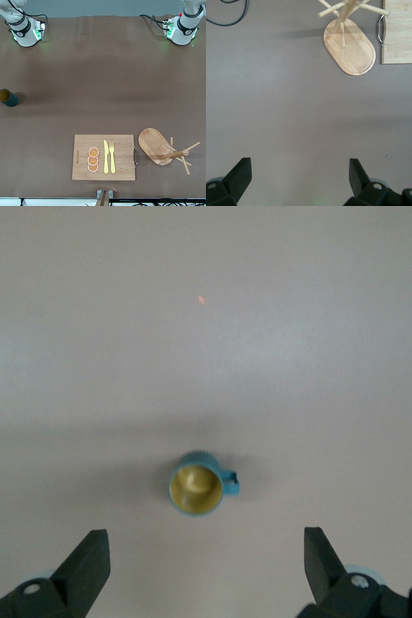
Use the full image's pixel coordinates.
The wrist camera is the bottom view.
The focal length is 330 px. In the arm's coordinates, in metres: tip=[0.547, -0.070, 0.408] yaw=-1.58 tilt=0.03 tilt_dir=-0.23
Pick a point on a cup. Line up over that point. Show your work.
Cup: pixel (198, 484)
Going straight down, the gripper lands at: (218, 427)
Gap right in the image ≈ -0.035 m
Gap up in the image ≈ -0.097 m
Image right, in the arm's axes = (cos(yaw), sin(yaw)) = (cos(-1.58), sin(-1.58)) = (-0.009, -1.000)
Image up, in the arm's axes = (-sin(yaw), cos(yaw)) = (1.000, -0.009)
Move = gap right × image right + gap up × image up = -0.035 × (-0.009, -1.000) + (-0.097) × (1.000, -0.009) = (-0.097, 0.036) m
New position = tip + move = (0.547, -0.070) + (-0.097, 0.036) = (0.450, -0.034) m
Length of the move = √((-0.097)² + 0.036²) = 0.103 m
Already lined up (within 0.02 m)? 0.103 ≥ 0.02, so no
